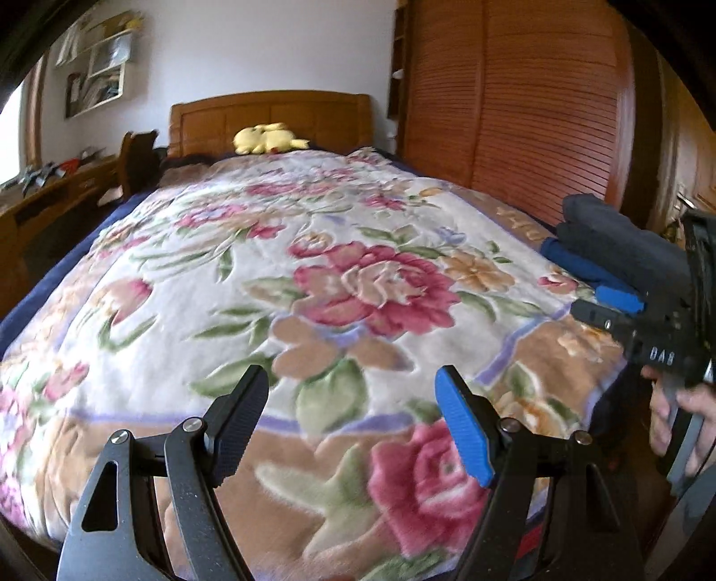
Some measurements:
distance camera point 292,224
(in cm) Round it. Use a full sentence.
Point 292,224 has a depth from the camera of 60 cm.
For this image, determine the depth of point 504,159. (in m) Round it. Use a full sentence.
Seen from the camera, point 504,159 lies at a depth of 0.84 m.
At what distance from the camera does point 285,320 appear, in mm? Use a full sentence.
The range from the camera to point 285,320 is 325 mm.
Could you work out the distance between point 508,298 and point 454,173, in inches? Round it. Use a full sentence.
Point 454,173 lies at a distance from point 508,298 of about 39 in.
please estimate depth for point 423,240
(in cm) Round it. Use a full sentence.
From the lens, point 423,240 is about 57 cm away.
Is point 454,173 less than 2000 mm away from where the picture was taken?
yes
